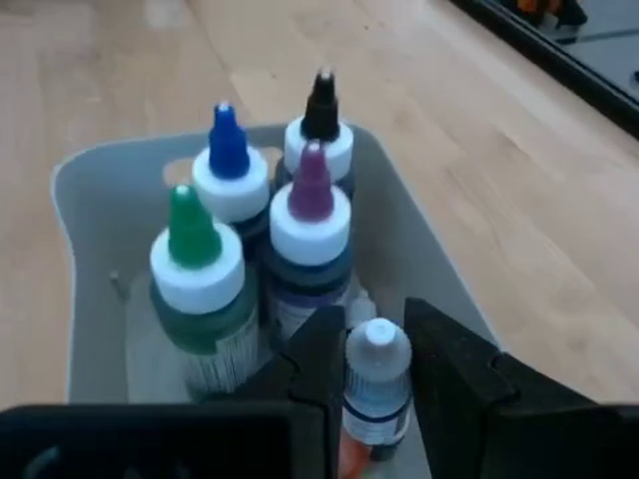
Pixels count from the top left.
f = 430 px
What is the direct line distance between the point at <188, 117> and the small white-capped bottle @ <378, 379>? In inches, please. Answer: around 11.4in
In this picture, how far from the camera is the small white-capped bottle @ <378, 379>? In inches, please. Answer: around 3.5in
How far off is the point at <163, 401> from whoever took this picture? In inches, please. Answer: around 7.9in
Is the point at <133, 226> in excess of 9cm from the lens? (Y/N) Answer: Y
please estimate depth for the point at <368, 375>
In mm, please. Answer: around 90mm
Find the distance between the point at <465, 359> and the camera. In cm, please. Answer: around 7.2cm
